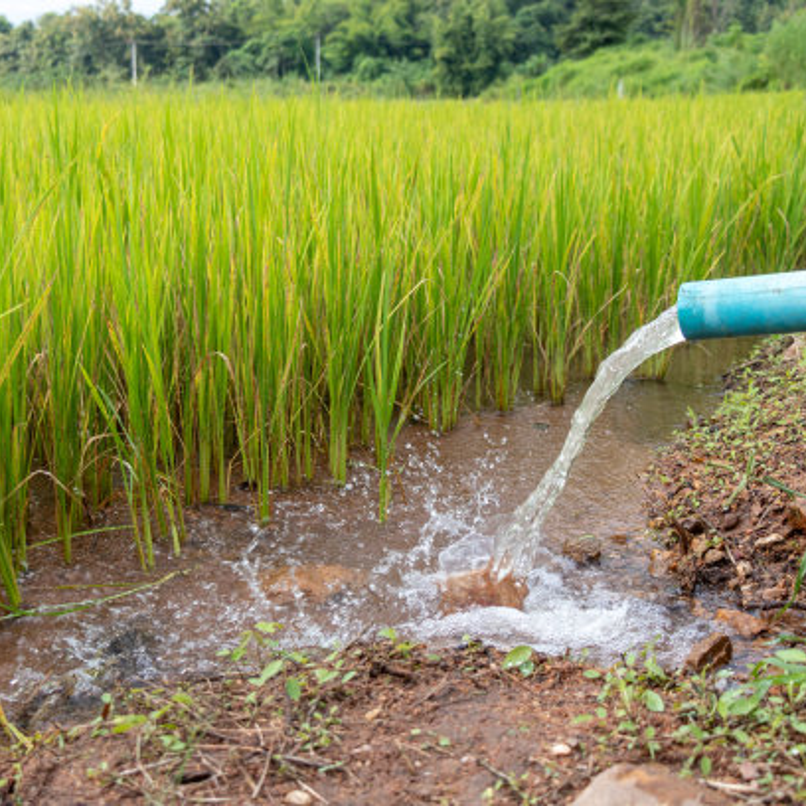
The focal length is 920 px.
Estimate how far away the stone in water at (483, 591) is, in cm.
196.1
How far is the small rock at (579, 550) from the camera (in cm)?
210.9
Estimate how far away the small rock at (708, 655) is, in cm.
158.2
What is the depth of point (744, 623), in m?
1.767
